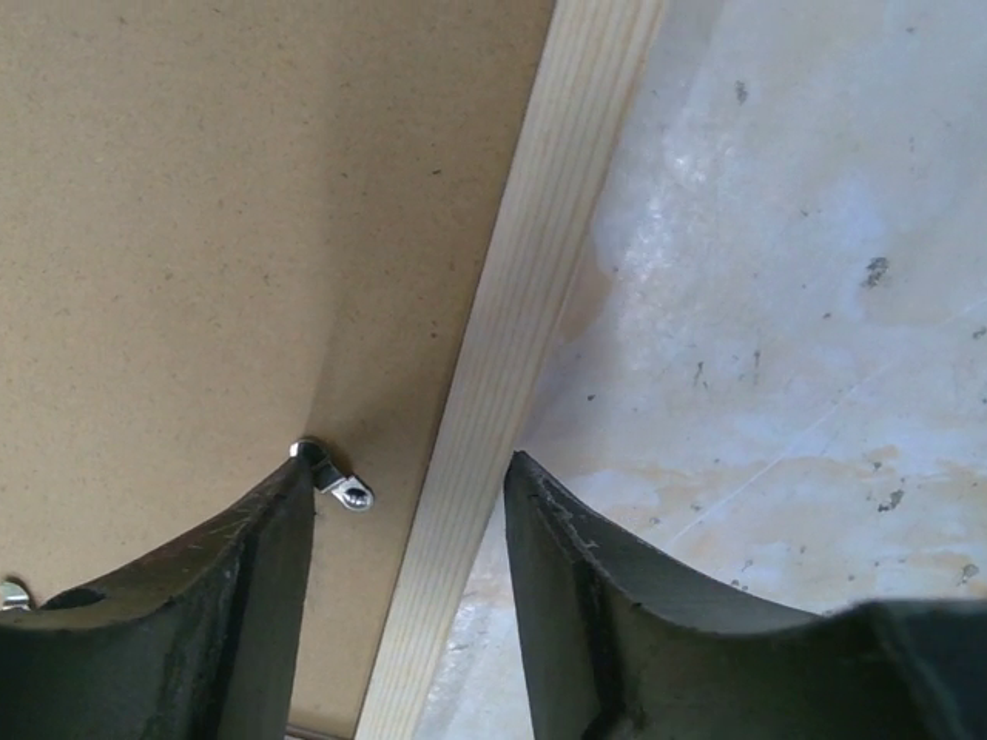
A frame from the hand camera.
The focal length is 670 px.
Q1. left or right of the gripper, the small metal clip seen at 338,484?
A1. left

